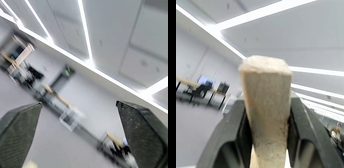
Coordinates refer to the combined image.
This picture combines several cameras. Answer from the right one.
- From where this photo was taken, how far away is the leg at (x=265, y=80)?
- 5.5cm
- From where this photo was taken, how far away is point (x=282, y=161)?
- 7.7cm
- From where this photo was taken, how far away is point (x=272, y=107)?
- 5.9cm
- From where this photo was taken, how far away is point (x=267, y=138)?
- 6.7cm
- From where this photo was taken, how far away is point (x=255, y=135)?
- 6.6cm
